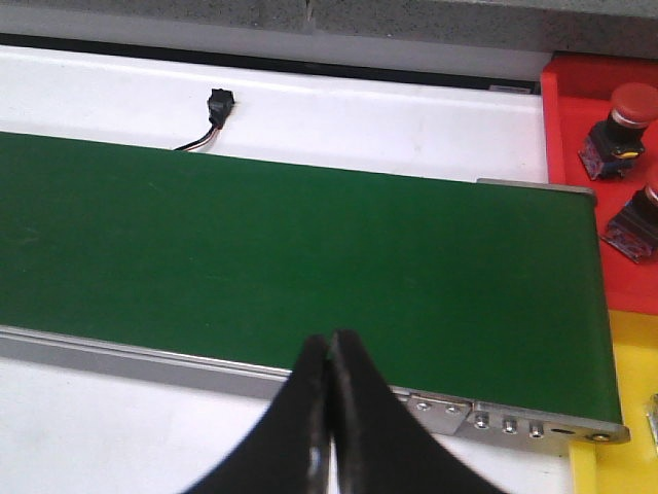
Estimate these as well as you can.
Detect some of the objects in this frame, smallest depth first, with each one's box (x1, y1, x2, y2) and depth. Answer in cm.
1. green metal panel: [0, 134, 621, 423], 30.2 cm
2. yellow plastic bin: [570, 311, 658, 494], 30.9 cm
3. red plastic bin: [541, 55, 658, 314], 47.1 cm
4. black cable connector: [175, 89, 234, 151], 47.9 cm

